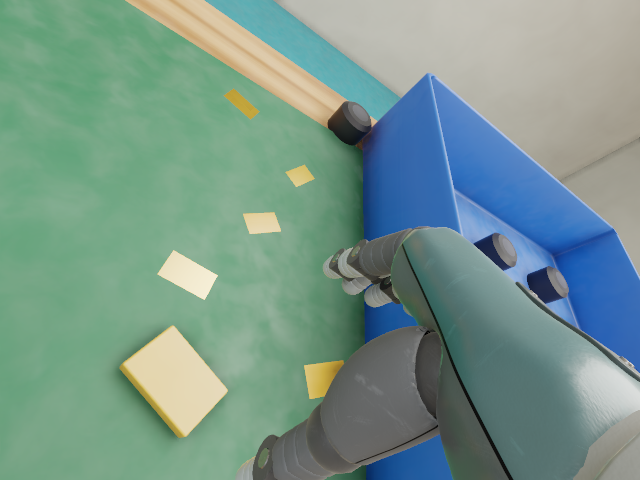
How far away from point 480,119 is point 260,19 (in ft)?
6.251

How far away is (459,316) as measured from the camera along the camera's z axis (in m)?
0.091

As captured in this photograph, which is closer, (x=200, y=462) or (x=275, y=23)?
(x=200, y=462)

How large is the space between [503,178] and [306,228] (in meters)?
0.460

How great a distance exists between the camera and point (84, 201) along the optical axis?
0.988 feet

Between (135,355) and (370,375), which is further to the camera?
(135,355)

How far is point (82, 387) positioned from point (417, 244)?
0.822 ft

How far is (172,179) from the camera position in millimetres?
361

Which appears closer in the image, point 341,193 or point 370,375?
point 370,375

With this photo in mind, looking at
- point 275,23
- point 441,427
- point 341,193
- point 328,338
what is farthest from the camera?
point 275,23

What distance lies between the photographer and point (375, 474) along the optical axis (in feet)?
1.085

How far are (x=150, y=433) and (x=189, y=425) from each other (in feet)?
0.088

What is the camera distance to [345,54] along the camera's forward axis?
2.491m

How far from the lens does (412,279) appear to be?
117 millimetres

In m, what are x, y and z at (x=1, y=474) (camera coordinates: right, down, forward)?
(-0.184, 0.135, 0.206)

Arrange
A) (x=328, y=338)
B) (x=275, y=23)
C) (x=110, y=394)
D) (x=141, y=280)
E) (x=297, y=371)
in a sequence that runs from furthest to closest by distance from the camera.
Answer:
(x=275, y=23) > (x=328, y=338) > (x=297, y=371) > (x=141, y=280) > (x=110, y=394)

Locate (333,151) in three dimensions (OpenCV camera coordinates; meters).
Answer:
(0.021, -0.136, 0.550)

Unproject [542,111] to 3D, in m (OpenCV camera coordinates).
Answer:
(1.713, -0.989, 2.756)

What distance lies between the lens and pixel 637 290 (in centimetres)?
72.3

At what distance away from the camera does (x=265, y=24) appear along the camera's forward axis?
2056mm

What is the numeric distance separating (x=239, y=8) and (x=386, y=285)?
2239mm

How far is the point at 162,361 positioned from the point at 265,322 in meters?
0.104

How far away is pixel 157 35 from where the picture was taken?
0.440 m
